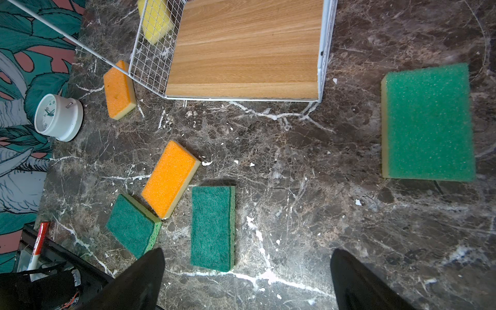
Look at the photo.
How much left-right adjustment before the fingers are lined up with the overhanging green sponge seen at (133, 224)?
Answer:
left 8.5 inches
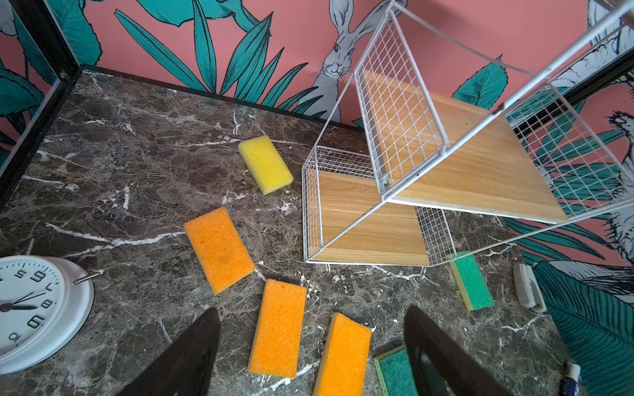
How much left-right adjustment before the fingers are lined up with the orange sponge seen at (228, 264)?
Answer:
left 5.2 inches
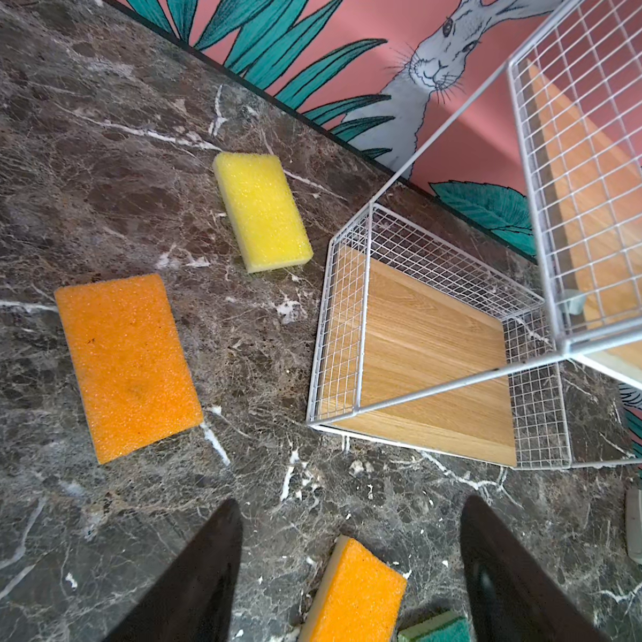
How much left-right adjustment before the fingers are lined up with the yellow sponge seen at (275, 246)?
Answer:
left 2.9 inches
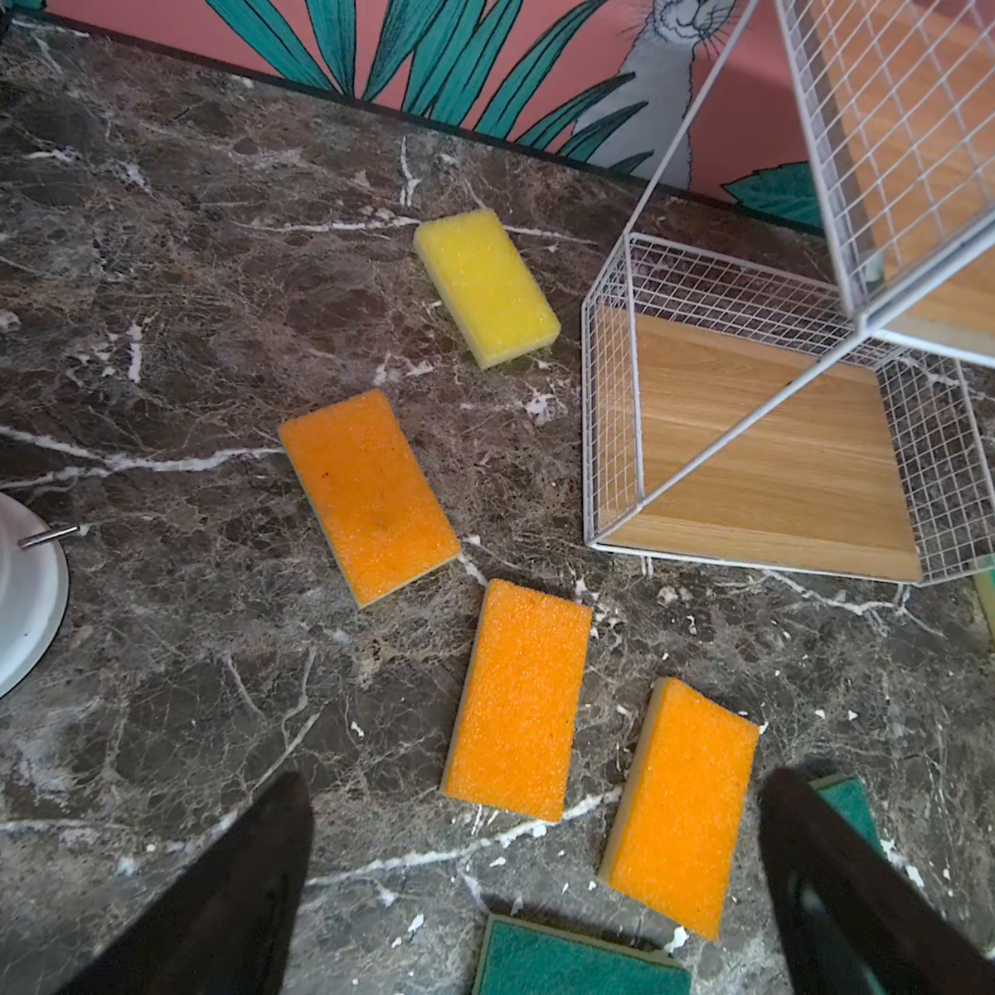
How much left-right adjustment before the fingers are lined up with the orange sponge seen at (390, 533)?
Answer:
left 3.4 inches
